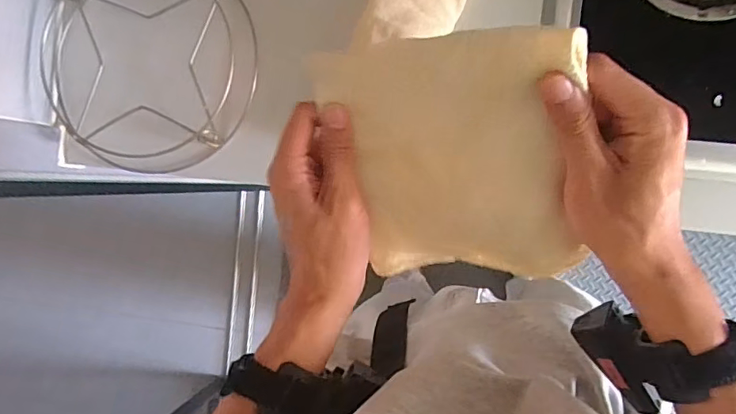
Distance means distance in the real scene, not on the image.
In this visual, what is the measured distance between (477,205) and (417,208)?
0.04m

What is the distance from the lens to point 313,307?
0.33m

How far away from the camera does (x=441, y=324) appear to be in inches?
17.79

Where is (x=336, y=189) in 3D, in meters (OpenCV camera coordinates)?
(-0.019, -0.011, 0.330)

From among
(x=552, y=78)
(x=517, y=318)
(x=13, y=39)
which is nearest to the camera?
(x=552, y=78)

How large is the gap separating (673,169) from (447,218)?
0.435 ft

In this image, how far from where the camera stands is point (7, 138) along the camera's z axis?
2.011 feet

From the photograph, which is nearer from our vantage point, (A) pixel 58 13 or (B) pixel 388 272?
(B) pixel 388 272

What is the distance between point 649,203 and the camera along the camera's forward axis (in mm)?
266

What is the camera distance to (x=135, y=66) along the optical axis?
646mm

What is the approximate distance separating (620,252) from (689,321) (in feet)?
0.17

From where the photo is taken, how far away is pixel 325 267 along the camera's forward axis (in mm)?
331

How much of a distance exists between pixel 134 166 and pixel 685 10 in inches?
25.52

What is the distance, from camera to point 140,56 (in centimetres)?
64.4

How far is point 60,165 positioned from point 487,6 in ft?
1.78

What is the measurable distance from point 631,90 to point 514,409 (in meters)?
0.21

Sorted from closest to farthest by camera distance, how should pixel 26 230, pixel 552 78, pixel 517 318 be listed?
1. pixel 552 78
2. pixel 517 318
3. pixel 26 230

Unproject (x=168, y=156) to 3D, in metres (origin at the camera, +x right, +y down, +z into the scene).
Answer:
(-0.234, -0.059, 0.646)

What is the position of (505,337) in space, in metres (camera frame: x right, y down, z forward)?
(0.115, 0.109, 0.439)

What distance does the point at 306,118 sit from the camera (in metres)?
0.34

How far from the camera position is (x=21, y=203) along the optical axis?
161.3cm

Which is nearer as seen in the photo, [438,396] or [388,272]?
[438,396]

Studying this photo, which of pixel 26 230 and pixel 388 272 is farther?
pixel 26 230
